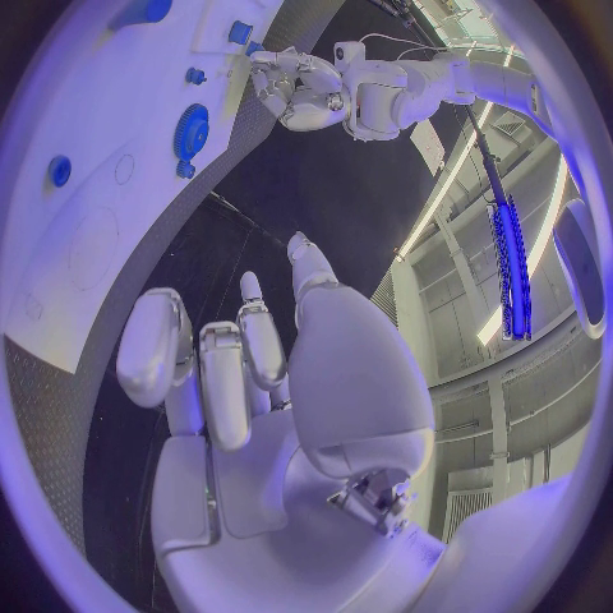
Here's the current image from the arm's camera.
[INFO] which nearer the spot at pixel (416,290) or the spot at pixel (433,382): spot at pixel (433,382)
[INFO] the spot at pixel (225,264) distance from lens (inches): 32.5
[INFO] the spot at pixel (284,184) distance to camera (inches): 35.4
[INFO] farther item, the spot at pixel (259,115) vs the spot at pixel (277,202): spot at pixel (277,202)
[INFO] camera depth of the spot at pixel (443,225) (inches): 82.1
